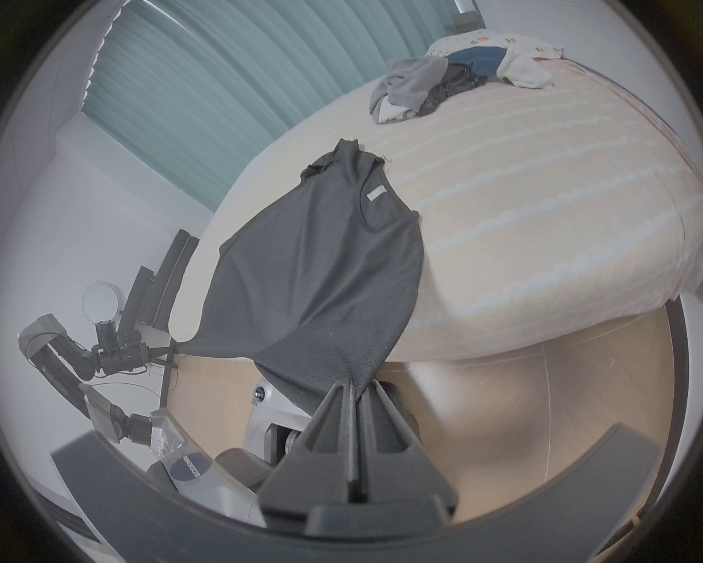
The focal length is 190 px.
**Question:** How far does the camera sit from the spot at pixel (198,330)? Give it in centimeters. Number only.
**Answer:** 44.5

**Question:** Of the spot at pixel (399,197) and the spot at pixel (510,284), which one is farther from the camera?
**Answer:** spot at pixel (399,197)

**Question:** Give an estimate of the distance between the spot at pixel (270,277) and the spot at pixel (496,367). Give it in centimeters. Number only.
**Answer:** 60.6

